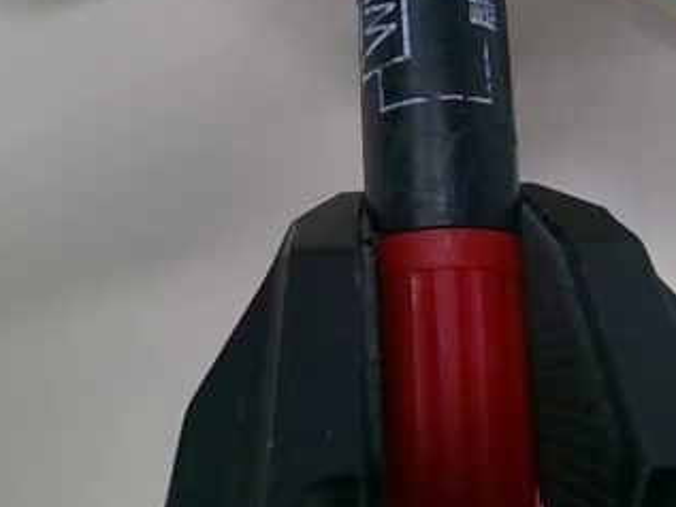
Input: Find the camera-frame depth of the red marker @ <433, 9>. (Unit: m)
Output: About 0.093 m from the camera.
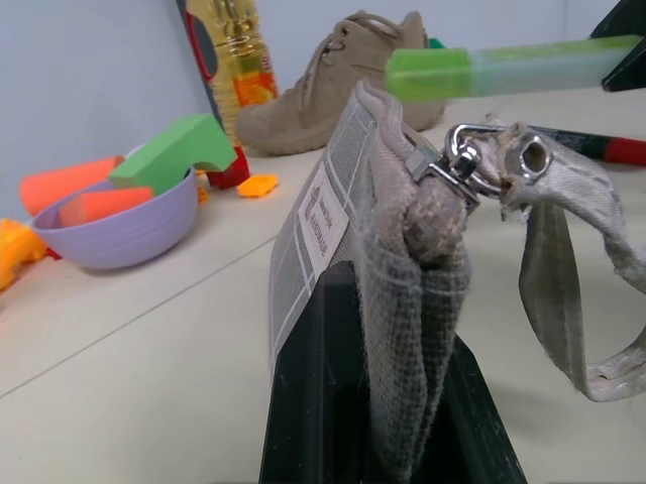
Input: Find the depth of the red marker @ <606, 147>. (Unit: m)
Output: About 0.308 m from the camera.
